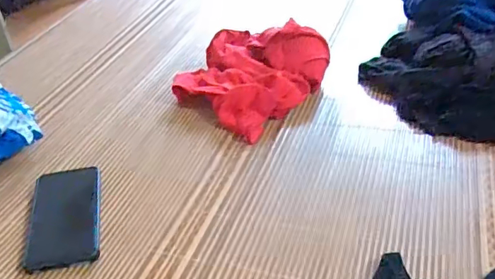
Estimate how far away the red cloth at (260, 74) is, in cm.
77.3
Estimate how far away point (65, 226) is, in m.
0.574
